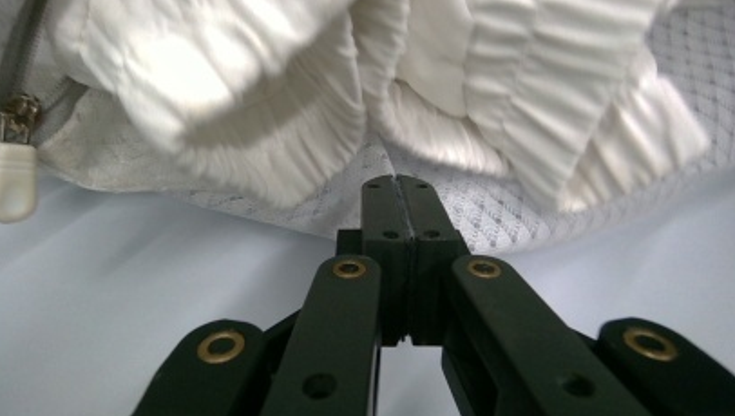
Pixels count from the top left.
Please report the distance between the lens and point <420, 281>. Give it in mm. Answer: 78 millimeters.
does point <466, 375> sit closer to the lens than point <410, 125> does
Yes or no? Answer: Yes.
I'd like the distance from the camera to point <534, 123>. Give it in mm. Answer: The depth is 125 millimeters.
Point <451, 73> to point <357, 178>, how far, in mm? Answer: They're about 46 millimeters apart.
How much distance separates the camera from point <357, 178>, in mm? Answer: About 125 millimeters from the camera.
